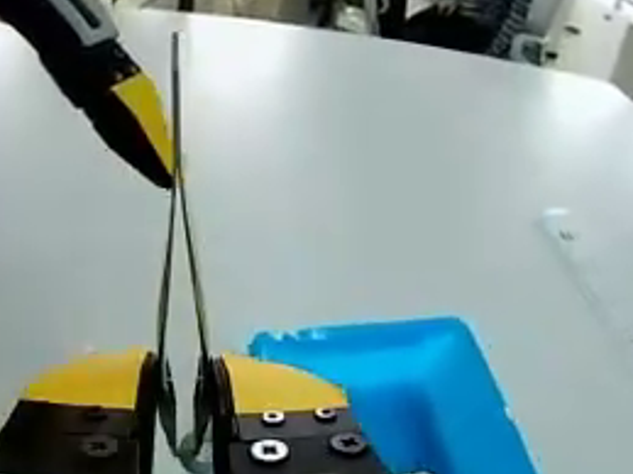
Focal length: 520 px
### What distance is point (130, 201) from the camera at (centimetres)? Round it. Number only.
36

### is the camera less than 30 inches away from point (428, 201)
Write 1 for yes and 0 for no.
1

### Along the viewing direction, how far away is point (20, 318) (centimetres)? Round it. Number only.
25

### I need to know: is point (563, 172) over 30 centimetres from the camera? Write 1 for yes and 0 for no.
1

